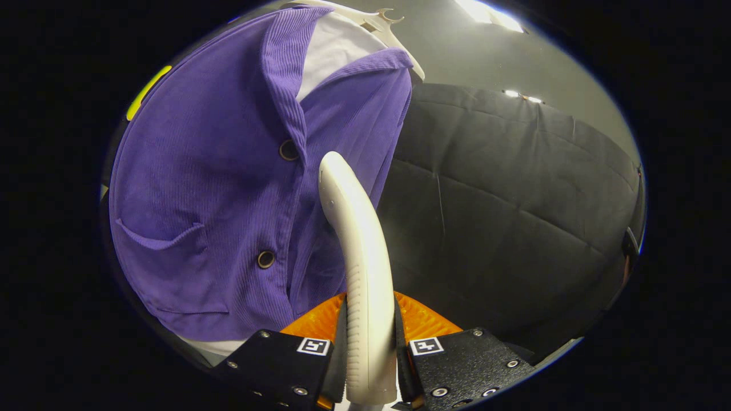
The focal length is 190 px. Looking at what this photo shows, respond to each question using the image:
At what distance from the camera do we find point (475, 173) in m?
0.520

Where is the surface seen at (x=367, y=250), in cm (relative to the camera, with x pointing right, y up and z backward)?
(-0.2, -2.8, -11.6)

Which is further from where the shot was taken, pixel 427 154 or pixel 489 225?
pixel 427 154

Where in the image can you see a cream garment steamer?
(357,240)

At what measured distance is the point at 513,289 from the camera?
1.275 feet

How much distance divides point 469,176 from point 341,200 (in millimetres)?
536

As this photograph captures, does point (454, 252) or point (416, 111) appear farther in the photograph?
point (416, 111)

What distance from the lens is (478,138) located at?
524 millimetres

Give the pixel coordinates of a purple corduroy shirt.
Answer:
[211,188]

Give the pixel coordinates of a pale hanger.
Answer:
(387, 36)

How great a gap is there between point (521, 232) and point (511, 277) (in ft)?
0.511

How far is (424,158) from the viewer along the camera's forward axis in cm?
63.4

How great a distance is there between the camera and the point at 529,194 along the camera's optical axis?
1.326 ft

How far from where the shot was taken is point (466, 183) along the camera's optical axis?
0.534 meters

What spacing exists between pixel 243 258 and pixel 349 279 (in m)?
0.083

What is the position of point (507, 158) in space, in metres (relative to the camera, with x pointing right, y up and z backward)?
(0.436, 0.197, -0.456)

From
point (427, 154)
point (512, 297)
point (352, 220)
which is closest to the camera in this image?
point (352, 220)

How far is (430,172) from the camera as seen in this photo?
614 millimetres

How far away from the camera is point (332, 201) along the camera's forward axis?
0.441 feet

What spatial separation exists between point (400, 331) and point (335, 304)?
5.1 cm
